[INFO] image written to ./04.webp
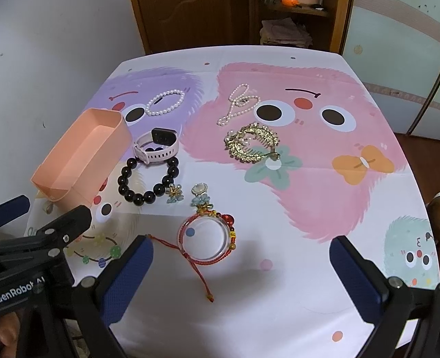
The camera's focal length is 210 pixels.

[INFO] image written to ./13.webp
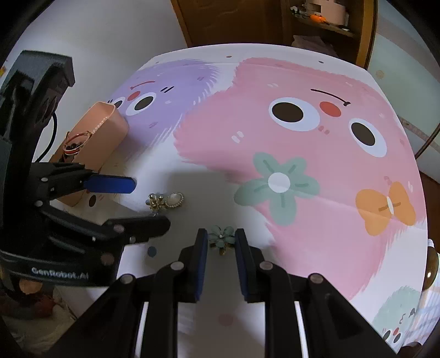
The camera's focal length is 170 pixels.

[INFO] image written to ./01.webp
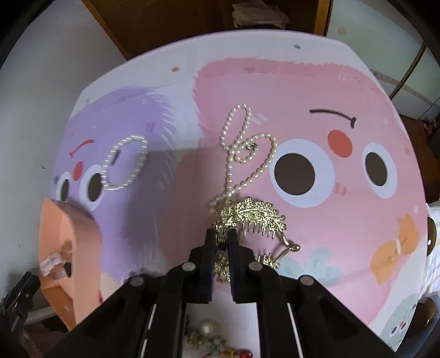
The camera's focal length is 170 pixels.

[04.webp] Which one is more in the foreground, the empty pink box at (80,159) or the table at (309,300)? the table
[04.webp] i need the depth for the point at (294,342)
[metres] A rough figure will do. roughly 0.15 m
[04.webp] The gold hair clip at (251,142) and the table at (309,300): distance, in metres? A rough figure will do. roughly 0.21 m
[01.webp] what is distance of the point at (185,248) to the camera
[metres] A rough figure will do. roughly 0.15 m
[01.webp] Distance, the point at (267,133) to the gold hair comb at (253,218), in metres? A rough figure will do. roughly 0.08 m
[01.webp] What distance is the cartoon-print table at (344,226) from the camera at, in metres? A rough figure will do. roughly 0.13 m
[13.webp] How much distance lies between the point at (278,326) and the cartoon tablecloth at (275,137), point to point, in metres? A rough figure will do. roughly 0.17 m
